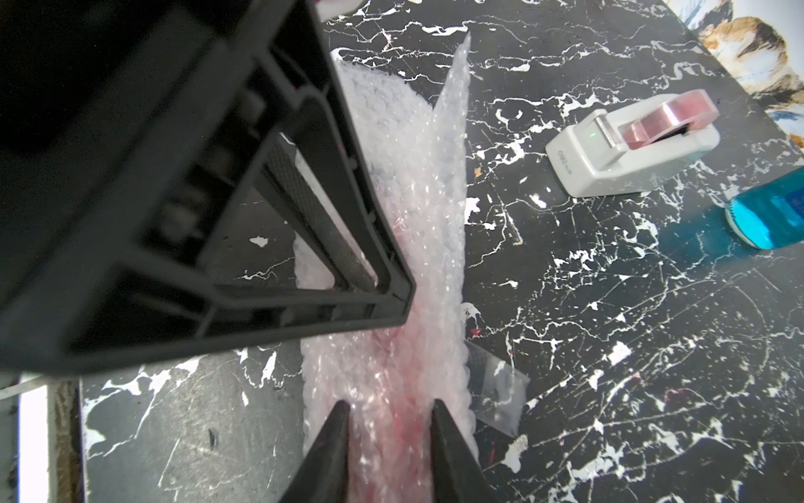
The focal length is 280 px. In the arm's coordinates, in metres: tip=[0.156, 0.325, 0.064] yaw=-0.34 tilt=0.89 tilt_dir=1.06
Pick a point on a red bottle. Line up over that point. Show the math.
Red bottle: pixel (402, 435)
Spot straight below the gripper: (390, 414)
Offset right in the image ~ 0.004 m
Offset up in the image ~ -0.006 m
Image right, in the arm's axes = (cos(yaw), sin(yaw)) = (cos(-0.34), sin(-0.34)) = (0.943, -0.333)
Image up, in the arm's axes = (-sin(yaw), cos(yaw)) = (0.333, 0.943)
Move = offset right * image right + offset up * image up = 0.004 * (0.943, -0.333) + (-0.006) * (0.333, 0.943) = (0.002, -0.007) m
New position = tip + move = (0.156, 0.325) + (0.002, -0.007) = (0.158, 0.318) m
Length of the move = sqrt(0.002**2 + (-0.007)**2) = 0.007 m
Lined up before the move (within 0.02 m)? 0.007 < 0.02, so yes
